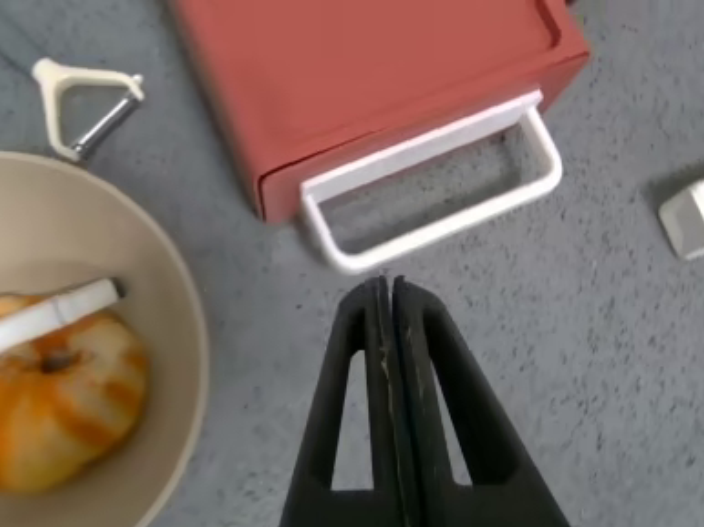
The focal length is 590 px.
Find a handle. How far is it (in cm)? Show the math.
Location: (409, 154)
Edge pixels: (315, 233), (551, 140)
Span in pixels = √((551 - 315)² + (233 - 140)²) = 254 px
Real span ≈ 14.8 cm
Distance from the camera = focal length · real span / span in pixels = 590 · 14.8 / 254 = 34.4 cm
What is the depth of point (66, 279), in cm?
33.5
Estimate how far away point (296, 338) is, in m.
0.357
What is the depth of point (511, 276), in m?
0.373
